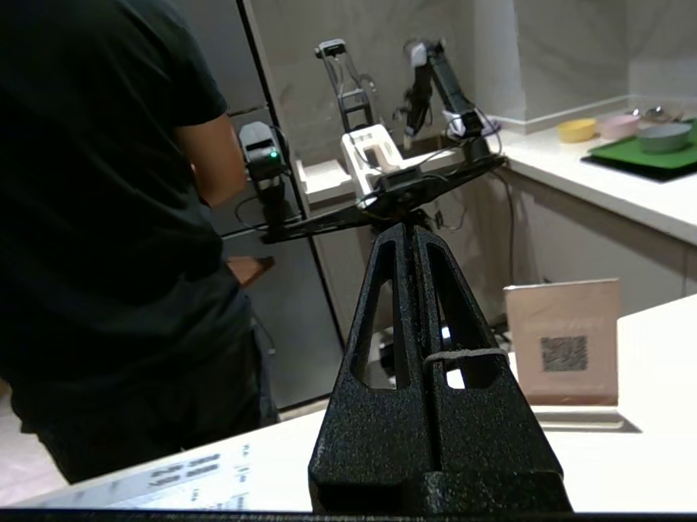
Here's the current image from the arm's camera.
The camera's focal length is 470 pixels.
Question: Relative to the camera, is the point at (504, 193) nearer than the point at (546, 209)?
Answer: no

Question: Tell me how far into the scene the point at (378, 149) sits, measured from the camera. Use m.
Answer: 1.44 meters.

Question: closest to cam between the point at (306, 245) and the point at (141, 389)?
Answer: Closer: the point at (141, 389)

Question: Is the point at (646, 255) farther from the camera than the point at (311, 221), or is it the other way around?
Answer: The point at (311, 221) lies farther out.

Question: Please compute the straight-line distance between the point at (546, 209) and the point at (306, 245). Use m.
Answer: Straight line: 0.83 meters.

